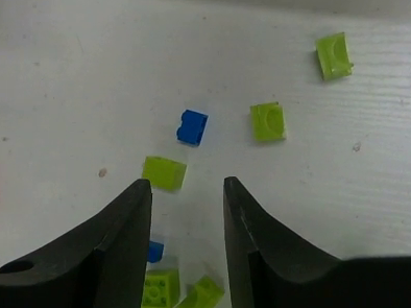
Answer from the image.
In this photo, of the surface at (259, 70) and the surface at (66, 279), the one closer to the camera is the surface at (66, 279).
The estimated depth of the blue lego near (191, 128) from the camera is 20.2 cm.
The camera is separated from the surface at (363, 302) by 3.2 cm.
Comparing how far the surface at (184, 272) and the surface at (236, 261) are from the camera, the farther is the surface at (184, 272).
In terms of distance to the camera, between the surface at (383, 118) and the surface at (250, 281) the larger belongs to the surface at (383, 118).
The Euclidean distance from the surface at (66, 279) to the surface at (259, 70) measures 15.6 cm.
